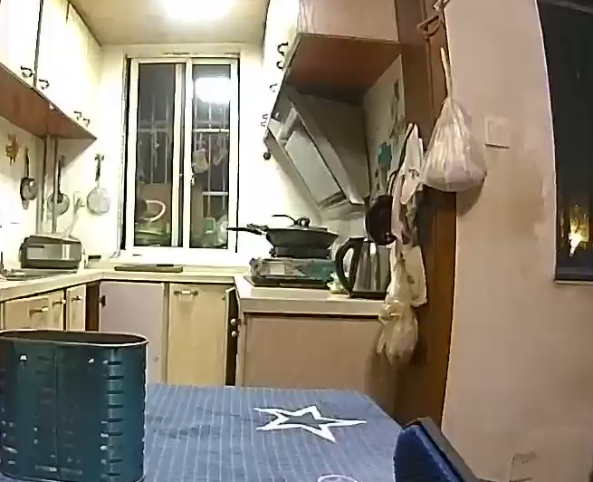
(1) Camera distance of the spot at (273, 249)? Roughly is fine. Reply in plain English.
Solution: Roughly 2.5 m.
(2) How far off is the spot at (470, 348) from whoever took this picture? Roughly is fine. Reply in plain English.
Solution: Somewhere near 1.5 m.
(3) Let me know the depth of the spot at (336, 181). Roughly is fine. Reply in plain English.
Solution: The depth is 2.4 m.
